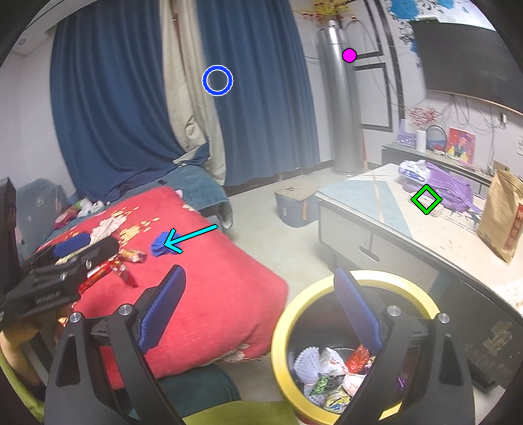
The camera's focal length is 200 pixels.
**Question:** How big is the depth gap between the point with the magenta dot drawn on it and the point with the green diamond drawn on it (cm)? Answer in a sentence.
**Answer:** From the viewpoint, the point with the magenta dot drawn on it is farther than the point with the green diamond drawn on it by approximately 96.6 cm.

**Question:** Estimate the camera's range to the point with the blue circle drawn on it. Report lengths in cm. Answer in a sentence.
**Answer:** The depth of the point with the blue circle drawn on it is 156.0 cm.

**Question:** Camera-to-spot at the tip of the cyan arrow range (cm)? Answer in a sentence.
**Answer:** By my estimate, the spot at the tip of the cyan arrow is 35.4 cm from the camera.

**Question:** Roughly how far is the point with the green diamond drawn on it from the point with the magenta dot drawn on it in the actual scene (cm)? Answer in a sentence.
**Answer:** Measured in 3D, the distance from the point with the green diamond drawn on it to the point with the magenta dot drawn on it is 200.7 cm.

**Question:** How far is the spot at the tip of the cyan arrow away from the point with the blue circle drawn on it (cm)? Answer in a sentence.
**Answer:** A straight line from the spot at the tip of the cyan arrow to the point with the blue circle drawn on it would be 181.4 cm long.

